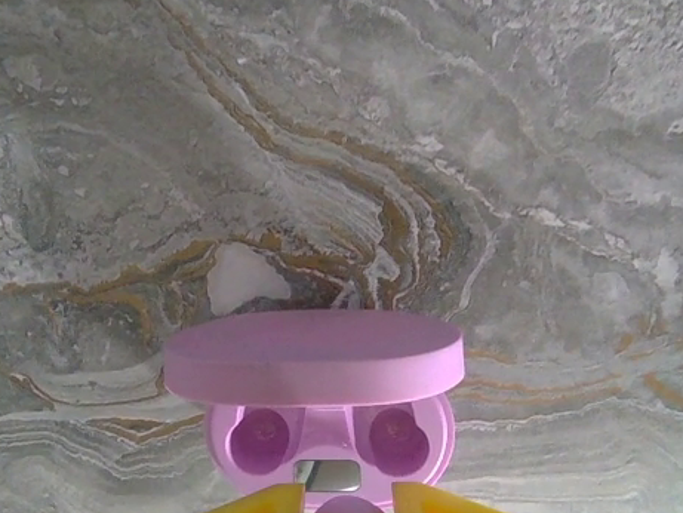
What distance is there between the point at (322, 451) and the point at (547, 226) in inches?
3 inches
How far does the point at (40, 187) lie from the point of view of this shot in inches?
6 inches
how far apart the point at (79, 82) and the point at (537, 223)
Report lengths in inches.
5 inches
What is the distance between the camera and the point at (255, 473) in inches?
5 inches
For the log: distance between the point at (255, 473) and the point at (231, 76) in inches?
4 inches
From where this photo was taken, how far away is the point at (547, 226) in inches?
6 inches
